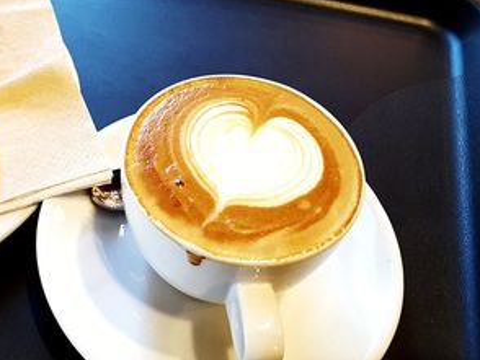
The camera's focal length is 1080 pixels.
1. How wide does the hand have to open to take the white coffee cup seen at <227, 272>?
9.9 cm
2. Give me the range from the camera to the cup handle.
38.5 cm
